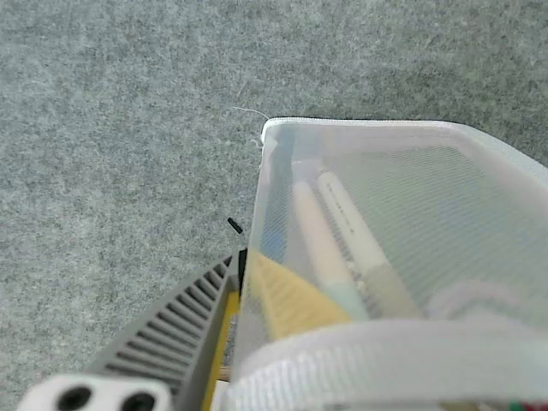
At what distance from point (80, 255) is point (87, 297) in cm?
2.8

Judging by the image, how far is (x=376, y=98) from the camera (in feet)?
0.846

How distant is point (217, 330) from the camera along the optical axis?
8.6 cm

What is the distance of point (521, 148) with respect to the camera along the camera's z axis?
0.269m

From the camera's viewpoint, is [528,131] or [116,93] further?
[528,131]

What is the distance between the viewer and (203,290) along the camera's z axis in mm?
95

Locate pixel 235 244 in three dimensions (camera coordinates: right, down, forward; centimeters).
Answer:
(-1.9, 2.9, 26.3)

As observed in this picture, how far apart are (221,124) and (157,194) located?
6.2cm

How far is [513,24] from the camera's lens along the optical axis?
0.850 ft

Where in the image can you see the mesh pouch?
[411, 215]

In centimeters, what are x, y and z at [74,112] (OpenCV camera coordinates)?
(-11.9, -5.6, 24.6)

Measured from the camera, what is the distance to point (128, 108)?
248 mm

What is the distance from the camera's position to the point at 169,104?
0.249 metres

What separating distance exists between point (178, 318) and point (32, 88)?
0.224m

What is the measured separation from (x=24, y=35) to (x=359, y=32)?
20.9 cm

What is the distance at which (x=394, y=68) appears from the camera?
256 mm
